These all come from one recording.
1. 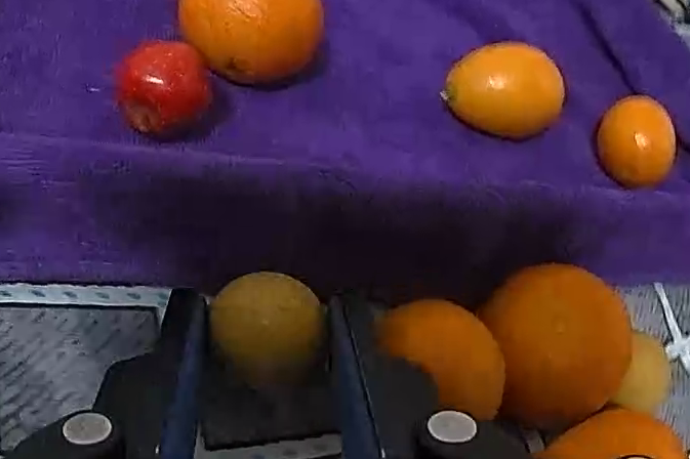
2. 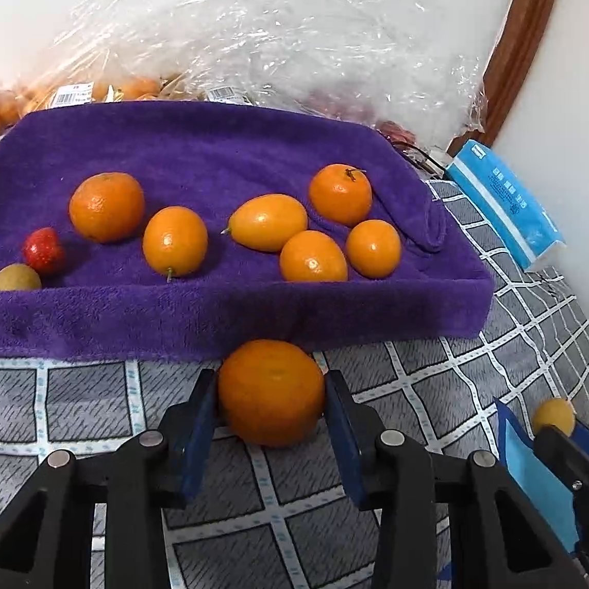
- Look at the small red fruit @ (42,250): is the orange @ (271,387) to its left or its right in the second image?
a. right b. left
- a
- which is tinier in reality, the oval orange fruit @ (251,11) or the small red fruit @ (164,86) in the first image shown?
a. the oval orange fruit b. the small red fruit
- b
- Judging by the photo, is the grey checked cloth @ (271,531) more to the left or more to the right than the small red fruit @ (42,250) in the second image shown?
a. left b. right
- b
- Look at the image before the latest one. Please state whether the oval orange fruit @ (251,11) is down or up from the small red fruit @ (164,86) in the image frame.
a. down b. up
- b
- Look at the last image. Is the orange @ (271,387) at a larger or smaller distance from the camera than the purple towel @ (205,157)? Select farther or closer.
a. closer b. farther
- a
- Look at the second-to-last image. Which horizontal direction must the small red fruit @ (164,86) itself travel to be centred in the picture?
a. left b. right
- b
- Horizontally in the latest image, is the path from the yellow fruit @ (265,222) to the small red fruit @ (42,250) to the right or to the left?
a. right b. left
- b
